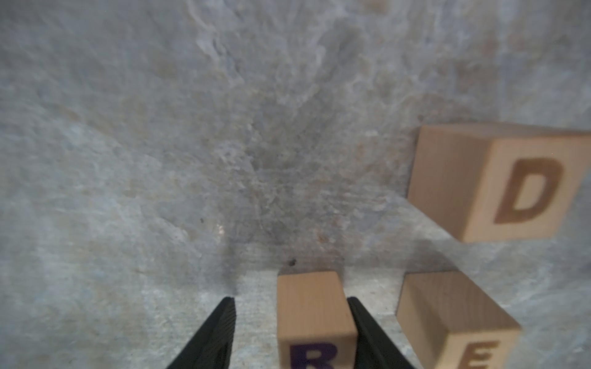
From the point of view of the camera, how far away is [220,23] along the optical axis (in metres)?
0.065

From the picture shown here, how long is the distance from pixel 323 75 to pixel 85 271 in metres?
0.129

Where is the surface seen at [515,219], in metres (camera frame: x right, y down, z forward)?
(0.069, 0.009, 0.063)

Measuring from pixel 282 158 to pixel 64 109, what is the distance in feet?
0.250

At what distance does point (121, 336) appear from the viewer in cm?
10.9

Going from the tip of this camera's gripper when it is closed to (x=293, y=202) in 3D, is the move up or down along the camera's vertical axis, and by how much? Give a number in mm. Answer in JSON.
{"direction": "up", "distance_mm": 45}

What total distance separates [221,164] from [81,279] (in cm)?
8.7

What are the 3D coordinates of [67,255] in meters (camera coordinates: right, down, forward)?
(-0.098, 0.028, 0.091)

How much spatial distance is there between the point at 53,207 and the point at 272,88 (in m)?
0.098

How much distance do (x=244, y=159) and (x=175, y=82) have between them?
1.29 inches

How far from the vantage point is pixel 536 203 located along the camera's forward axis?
6.1 cm

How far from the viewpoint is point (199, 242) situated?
9.2 cm

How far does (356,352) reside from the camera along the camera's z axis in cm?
7.8

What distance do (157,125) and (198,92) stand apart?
0.062 ft

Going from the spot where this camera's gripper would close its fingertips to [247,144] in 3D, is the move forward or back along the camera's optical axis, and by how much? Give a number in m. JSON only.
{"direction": "back", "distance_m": 0.017}

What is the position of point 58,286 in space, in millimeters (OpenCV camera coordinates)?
(-109, 43, 96)

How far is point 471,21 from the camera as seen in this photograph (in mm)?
68

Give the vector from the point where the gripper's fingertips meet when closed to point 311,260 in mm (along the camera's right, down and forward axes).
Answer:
(10, -18, 3)

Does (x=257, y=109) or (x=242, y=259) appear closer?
(x=257, y=109)

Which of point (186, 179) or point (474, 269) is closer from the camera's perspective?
point (186, 179)

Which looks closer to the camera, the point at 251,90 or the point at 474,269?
the point at 251,90

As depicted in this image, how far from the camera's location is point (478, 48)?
7.1cm

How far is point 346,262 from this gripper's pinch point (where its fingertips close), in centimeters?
3.2

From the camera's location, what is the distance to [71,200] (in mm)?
82

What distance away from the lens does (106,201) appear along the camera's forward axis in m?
0.083
